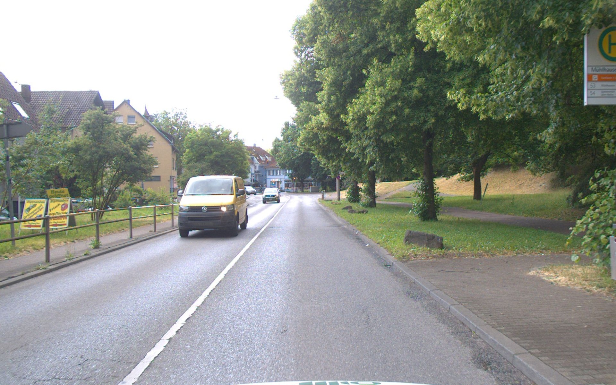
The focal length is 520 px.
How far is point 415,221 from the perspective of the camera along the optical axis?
20424mm

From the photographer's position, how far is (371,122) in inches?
643

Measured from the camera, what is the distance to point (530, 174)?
5638 cm

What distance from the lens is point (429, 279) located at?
8.50 meters

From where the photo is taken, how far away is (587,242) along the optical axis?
26.7 ft

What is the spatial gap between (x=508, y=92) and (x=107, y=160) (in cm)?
1737

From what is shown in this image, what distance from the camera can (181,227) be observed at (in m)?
20.4

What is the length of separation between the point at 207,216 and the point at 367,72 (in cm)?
775

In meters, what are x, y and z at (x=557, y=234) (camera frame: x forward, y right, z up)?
(14.17, 6.69, -1.17)

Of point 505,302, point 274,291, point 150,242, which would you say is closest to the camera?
point 505,302

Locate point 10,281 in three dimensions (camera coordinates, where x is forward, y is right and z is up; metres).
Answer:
(8.52, -4.98, -1.44)

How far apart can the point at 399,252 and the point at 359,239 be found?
4.13 m

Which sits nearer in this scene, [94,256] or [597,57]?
[597,57]

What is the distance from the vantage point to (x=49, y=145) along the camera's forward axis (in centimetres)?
1980

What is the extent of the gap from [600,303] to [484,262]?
11.7 feet

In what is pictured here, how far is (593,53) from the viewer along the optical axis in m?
6.59

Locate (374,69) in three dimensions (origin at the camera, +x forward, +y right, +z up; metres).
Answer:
(16.55, 1.96, 3.64)

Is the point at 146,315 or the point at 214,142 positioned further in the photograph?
the point at 214,142

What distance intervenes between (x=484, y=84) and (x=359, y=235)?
585cm

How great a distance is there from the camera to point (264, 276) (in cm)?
929

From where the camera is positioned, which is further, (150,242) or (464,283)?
(150,242)

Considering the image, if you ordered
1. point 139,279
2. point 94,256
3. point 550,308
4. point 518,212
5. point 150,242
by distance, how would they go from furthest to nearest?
1. point 518,212
2. point 150,242
3. point 94,256
4. point 139,279
5. point 550,308

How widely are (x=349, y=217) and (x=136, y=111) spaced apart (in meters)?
51.8
